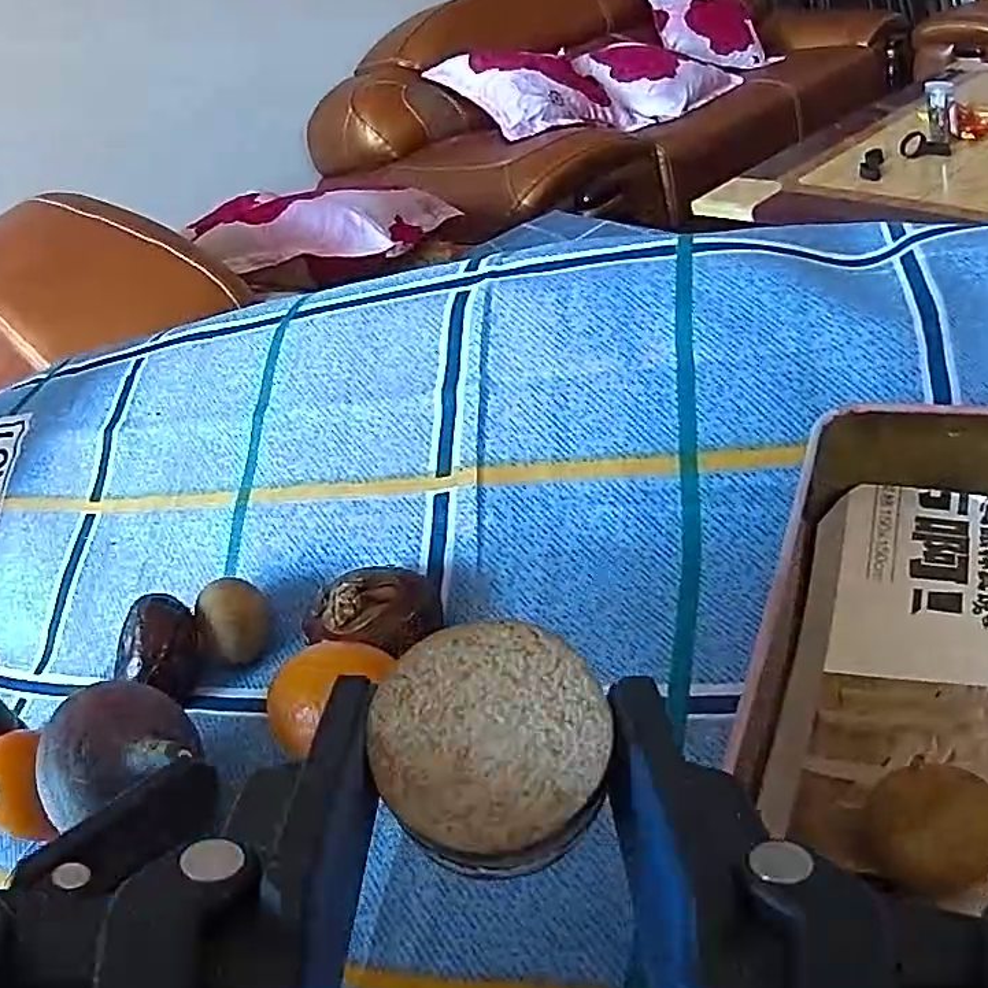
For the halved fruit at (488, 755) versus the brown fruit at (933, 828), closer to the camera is the halved fruit.
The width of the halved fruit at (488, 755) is 3.1 cm.
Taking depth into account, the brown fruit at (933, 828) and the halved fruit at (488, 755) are 9.1 cm apart.
